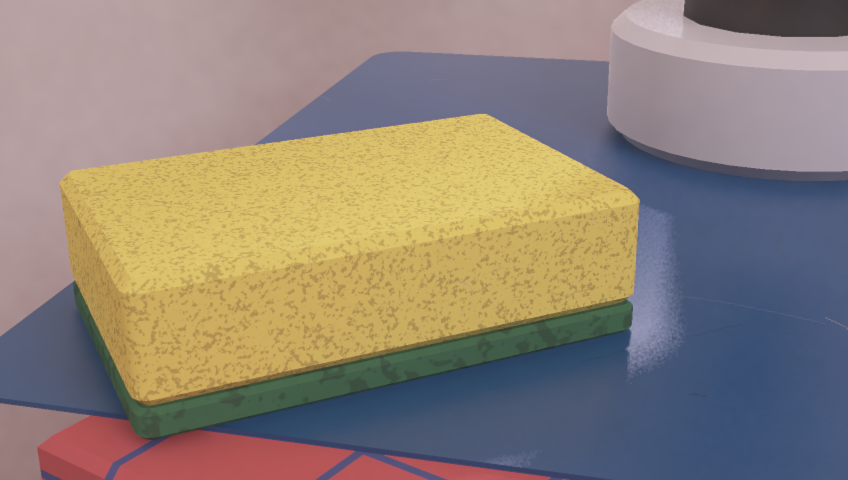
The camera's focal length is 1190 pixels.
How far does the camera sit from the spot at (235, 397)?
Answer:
about 201mm
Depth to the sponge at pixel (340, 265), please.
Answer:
about 201mm
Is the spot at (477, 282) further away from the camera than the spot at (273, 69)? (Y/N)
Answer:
N
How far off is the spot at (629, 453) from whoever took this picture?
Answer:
about 193mm
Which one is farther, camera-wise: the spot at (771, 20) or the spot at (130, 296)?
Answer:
the spot at (771, 20)
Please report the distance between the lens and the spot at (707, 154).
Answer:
about 321mm
